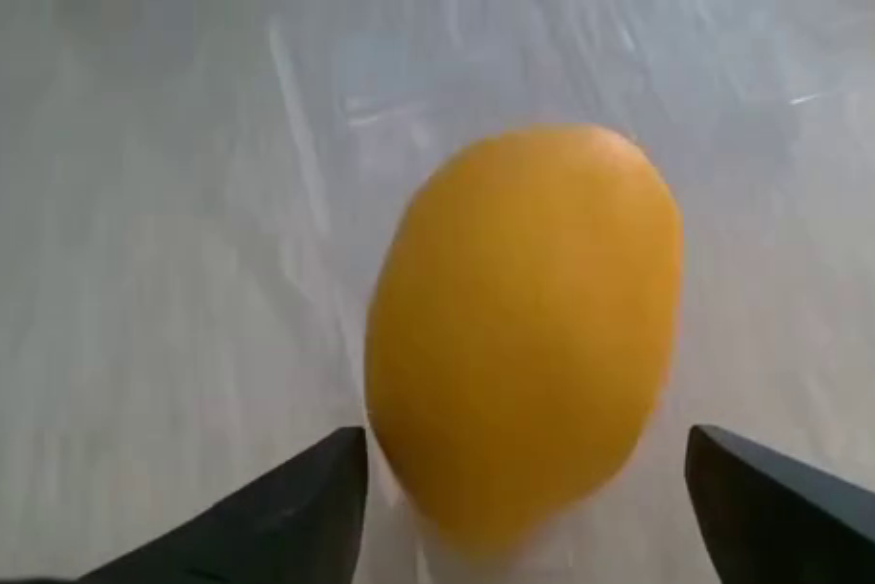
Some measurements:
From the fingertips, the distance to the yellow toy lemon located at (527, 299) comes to 30 millimetres.
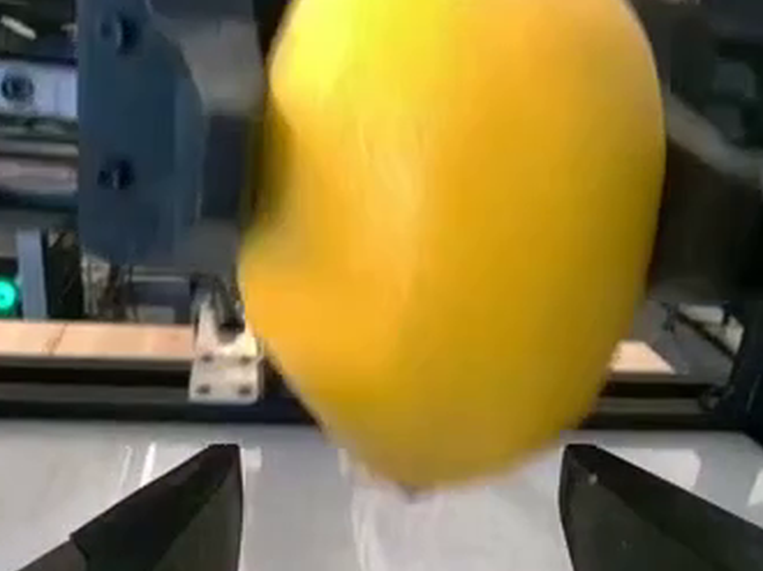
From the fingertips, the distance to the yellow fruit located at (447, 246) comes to 45 millimetres.
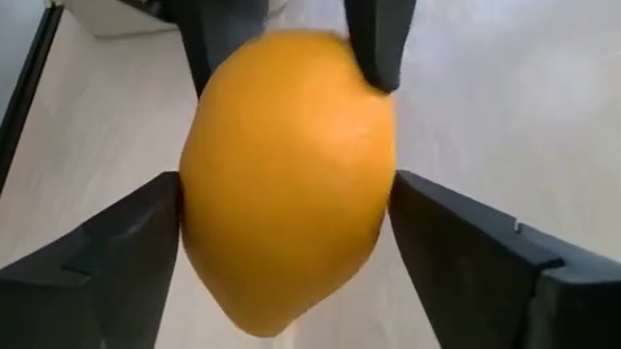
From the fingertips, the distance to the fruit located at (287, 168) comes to 22 millimetres.
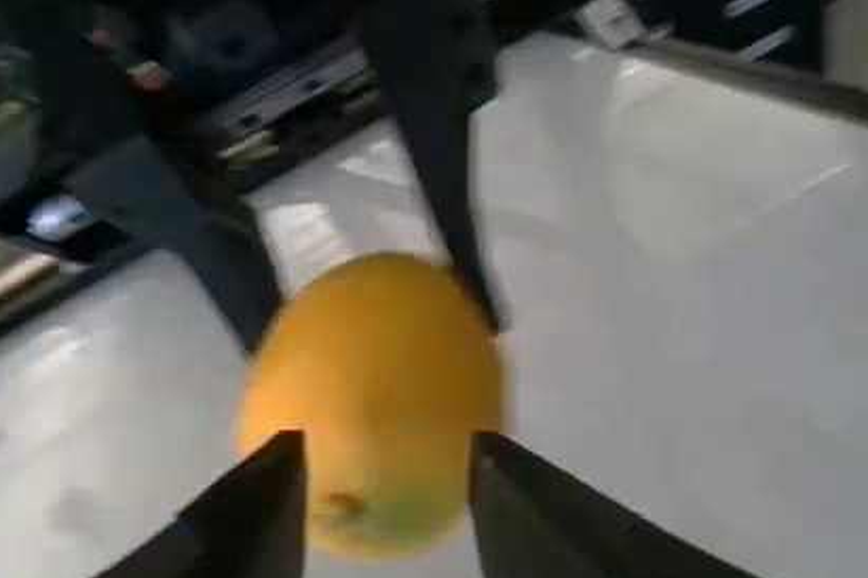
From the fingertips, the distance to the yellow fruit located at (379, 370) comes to 22 millimetres.
